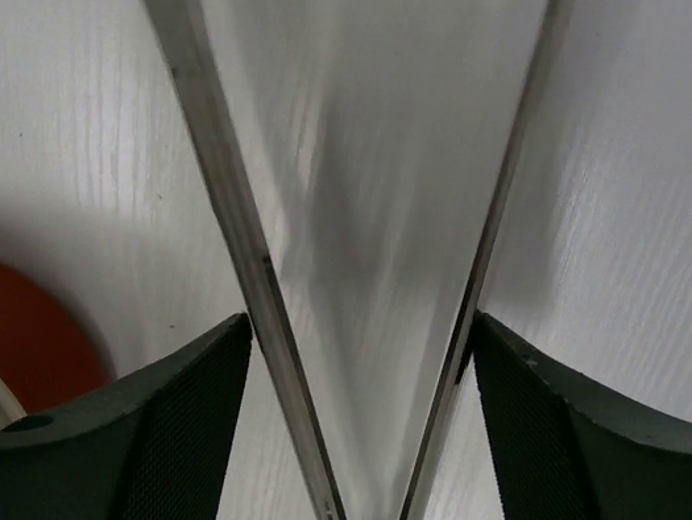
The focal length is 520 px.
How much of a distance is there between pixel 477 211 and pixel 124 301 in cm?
12.3

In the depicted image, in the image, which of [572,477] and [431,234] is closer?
[572,477]

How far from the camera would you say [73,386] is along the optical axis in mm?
172

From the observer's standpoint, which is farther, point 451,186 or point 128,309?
point 128,309

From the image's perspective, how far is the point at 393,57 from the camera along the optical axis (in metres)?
0.137

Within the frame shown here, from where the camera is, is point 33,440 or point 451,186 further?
point 451,186

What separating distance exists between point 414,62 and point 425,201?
0.126 feet

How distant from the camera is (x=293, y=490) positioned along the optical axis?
20.0 centimetres

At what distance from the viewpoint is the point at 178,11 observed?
0.143 meters

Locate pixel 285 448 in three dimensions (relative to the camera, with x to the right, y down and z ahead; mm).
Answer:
(-22, 70, 193)

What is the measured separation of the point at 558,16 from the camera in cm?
12.6

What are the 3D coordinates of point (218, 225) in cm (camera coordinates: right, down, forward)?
(-4.0, -1.1, 16.5)

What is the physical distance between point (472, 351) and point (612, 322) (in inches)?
1.70

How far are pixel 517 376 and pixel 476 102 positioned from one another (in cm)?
7.4

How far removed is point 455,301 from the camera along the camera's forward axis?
0.524ft

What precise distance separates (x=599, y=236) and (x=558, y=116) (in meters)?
0.037

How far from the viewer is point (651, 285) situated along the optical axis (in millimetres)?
146

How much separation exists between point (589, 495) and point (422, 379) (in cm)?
10.1

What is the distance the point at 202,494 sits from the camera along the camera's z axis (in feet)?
0.359

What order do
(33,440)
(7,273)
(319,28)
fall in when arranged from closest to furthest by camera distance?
1. (33,440)
2. (319,28)
3. (7,273)

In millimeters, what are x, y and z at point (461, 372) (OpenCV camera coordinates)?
(38, 37, 168)

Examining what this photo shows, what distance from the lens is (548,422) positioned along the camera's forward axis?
0.087 m

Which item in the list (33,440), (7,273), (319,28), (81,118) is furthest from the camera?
(7,273)
